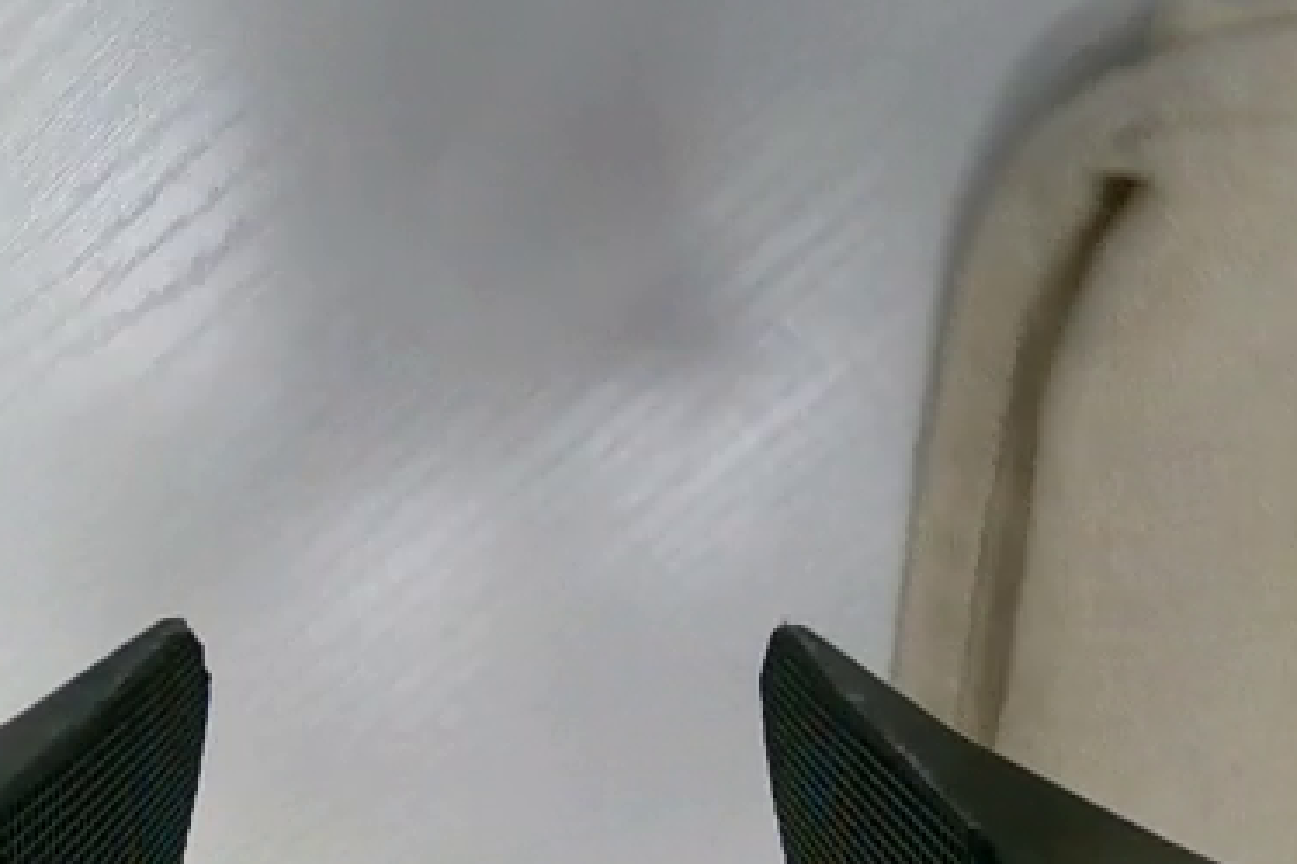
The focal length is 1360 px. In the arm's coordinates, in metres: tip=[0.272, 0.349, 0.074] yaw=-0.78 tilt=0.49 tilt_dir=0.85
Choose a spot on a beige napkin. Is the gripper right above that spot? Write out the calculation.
Beige napkin: pixel (1253, 570)
Spot straight below the gripper: (493, 491)
Error right in the image ≈ 0.111 m
Error up in the image ≈ -0.011 m
Image right, in the arm's axes = (cos(yaw), sin(yaw)) = (cos(-0.78), sin(-0.78)) = (0.711, -0.703)
Image up, in the arm's axes = (-sin(yaw), cos(yaw)) = (0.703, 0.711)
Move = error right × image right + error up × image up = 0.111 × (0.711, -0.703) + (-0.011) × (0.703, 0.711) = (0.071, -0.086) m
New position = tip + move = (0.272, 0.349) + (0.071, -0.086) = (0.343, 0.263) m
Distance to move = √(0.071² + (-0.086)²) = 0.112 m
Lined up (within 0.02 m)? 0.112 ≥ 0.02, so no
